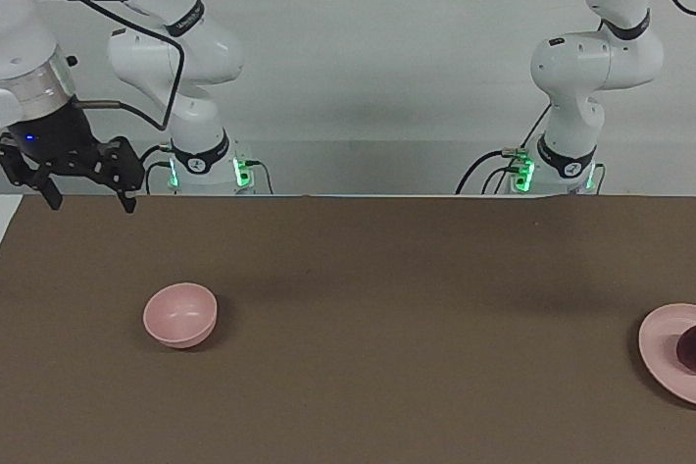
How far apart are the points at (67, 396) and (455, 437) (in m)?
0.62
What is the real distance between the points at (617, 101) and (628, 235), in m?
0.84
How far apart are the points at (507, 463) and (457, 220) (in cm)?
50.9
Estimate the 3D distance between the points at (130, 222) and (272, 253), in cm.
29.7
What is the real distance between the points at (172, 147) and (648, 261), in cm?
100.7
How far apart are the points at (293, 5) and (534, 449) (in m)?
1.27
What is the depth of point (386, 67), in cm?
171.6
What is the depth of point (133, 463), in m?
0.90
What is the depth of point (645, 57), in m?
1.11
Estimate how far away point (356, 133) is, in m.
1.91
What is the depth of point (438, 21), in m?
1.61
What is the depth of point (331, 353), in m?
1.02
